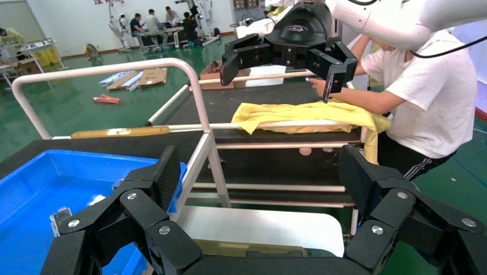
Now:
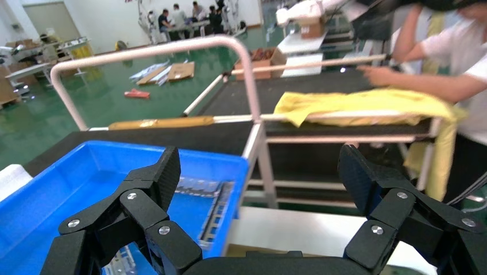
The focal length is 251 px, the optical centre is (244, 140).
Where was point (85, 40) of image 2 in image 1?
[51, 42]
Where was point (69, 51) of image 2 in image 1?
[33, 53]
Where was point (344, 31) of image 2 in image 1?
hidden
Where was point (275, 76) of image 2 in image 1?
[238, 86]
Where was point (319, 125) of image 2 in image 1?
[271, 132]
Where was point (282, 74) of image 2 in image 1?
[246, 84]
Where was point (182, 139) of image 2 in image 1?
[139, 147]
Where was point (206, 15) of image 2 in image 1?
[180, 20]
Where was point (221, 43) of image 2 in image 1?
[172, 64]
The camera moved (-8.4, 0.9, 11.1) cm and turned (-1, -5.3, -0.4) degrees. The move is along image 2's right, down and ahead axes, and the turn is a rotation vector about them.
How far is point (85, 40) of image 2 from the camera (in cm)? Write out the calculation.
Match in image 1: (51, 42)
Lens distortion: small
With the camera's turn undone = (51, 42) rotated by (1, 5.3, 0.4) degrees = (85, 42)
Disparity in y = 42 - 40 = 2 px, too small to triangulate
Depth by eye ≈ 693.5 cm
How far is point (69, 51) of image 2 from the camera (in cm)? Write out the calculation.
Match in image 1: (33, 53)
Lens distortion: small
With the camera's turn undone = (33, 53) rotated by (1, 5.3, 0.4) degrees = (69, 53)
Disparity in y = 53 - 51 = 2 px, too small to triangulate
Depth by eye ≈ 659.3 cm
